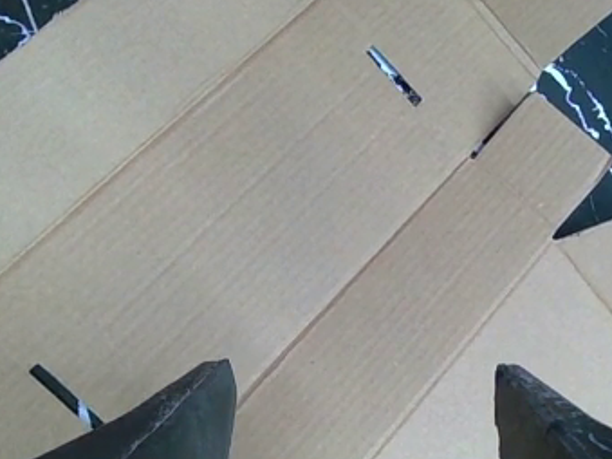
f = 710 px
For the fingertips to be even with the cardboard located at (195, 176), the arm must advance 117 mm.
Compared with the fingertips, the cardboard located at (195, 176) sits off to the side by 62 mm to the left.
